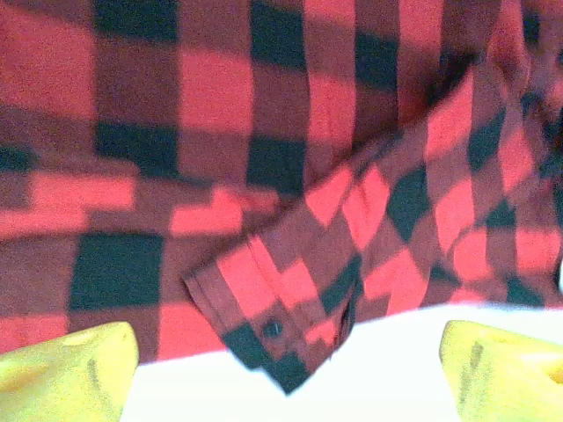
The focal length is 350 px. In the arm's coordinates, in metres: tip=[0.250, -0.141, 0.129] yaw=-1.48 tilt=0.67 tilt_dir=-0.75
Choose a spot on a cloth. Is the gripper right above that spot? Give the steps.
Cloth: pixel (251, 178)
Going straight down, the gripper lands at: (193, 277)
Offset right in the picture ~ 0.036 m
Offset up in the picture ~ 0.051 m
Picture right, in the arm's axes = (cos(yaw), sin(yaw)) = (cos(-1.48), sin(-1.48)) = (0.091, -0.996)
Picture up, in the arm's axes = (-sin(yaw), cos(yaw)) = (0.996, 0.091)
Move = offset right * picture right + offset up * picture up = 0.036 * (0.091, -0.996) + 0.051 * (0.996, 0.091) = (0.054, -0.031) m
New position = tip + move = (0.250, -0.141) + (0.054, -0.031) = (0.304, -0.172) m
Length of the move = sqrt(0.054**2 + (-0.031)**2) = 0.062 m
Lined up (within 0.02 m)? 0.062 >= 0.02, so no
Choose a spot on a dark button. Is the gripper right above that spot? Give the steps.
Dark button: pixel (273, 330)
Going straight down, the gripper lands at: (193, 277)
Offset right in the picture ~ 0.046 m
Offset up in the picture ~ -0.036 m
Picture right, in the arm's axes = (cos(yaw), sin(yaw)) = (cos(-1.48), sin(-1.48)) = (0.091, -0.996)
Picture up, in the arm's axes = (-sin(yaw), cos(yaw)) = (0.996, 0.091)
Move = offset right * picture right + offset up * picture up = 0.046 * (0.091, -0.996) + (-0.036) * (0.996, 0.091) = (-0.032, -0.049) m
New position = tip + move = (0.250, -0.141) + (-0.032, -0.049) = (0.218, -0.190) m
Length of the move = sqrt((-0.032)**2 + (-0.049)**2) = 0.059 m
Lined up (within 0.02 m)? 0.059 >= 0.02, so no
